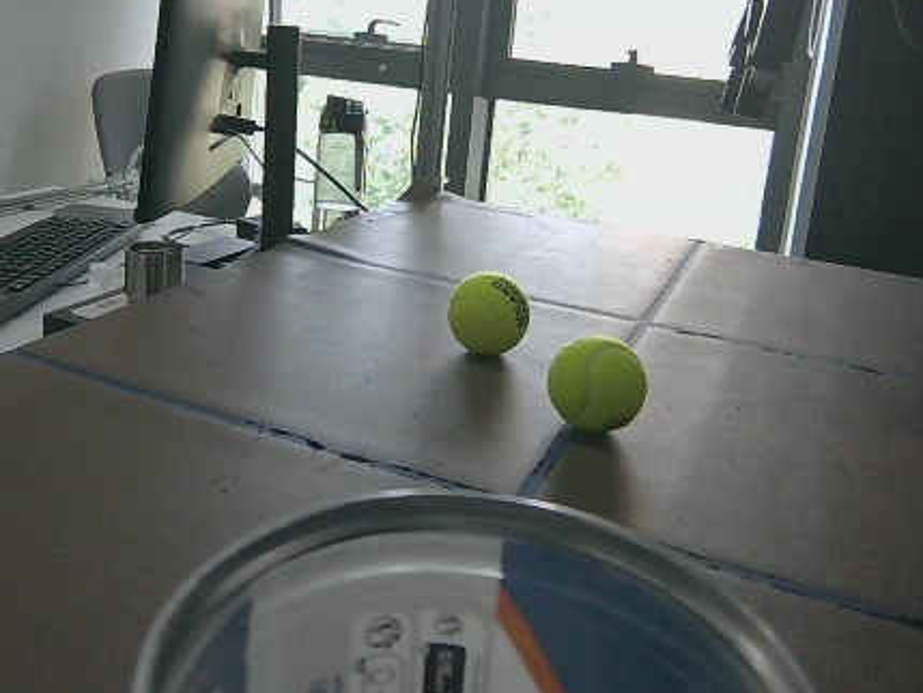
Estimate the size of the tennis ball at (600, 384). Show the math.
Real size ≈ 6.7 cm
Edge pixels: (547, 384), (646, 384)
Apparent size = 646 − 547 = 99 px
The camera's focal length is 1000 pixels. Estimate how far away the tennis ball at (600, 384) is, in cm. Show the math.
Distance from the camera = focal length × real size / apparent size = 1000 × 6.7 / 99 = 67.7 cm
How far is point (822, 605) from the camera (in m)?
0.510
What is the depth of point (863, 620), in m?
0.500
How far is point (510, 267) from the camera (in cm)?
109.9
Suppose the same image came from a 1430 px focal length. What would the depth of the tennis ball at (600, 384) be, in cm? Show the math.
Distance from the camera = focal length × real size / apparent size = 1430 × 6.7 / 99 = 96.8 cm
